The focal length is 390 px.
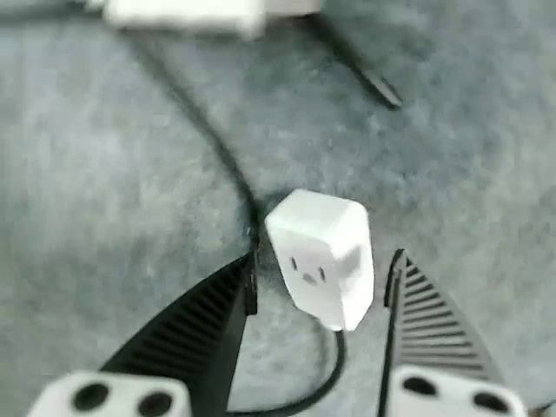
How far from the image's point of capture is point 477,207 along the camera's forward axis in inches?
5.93

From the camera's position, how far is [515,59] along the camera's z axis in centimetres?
12.3

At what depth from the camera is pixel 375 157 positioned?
13.9cm

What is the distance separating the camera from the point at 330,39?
0.392 ft

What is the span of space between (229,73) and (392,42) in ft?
0.167

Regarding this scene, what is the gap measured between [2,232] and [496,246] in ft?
0.631

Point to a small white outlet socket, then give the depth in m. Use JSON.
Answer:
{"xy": [321, 255], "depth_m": 0.120}

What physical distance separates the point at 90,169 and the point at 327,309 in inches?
3.79

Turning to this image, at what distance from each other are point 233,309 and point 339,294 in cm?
3.9

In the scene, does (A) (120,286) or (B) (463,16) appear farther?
(A) (120,286)

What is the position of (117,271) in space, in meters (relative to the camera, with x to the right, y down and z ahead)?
(-0.064, 0.025, 0.158)

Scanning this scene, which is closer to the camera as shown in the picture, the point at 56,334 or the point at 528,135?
the point at 528,135

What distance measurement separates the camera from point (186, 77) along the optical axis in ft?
0.407

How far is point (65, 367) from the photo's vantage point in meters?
0.182

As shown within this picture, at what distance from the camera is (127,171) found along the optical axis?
138 millimetres

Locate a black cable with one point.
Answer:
(221, 148)

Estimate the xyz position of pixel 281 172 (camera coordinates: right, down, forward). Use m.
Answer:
(0.001, -0.013, 0.140)

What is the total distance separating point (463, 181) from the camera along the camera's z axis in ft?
0.477
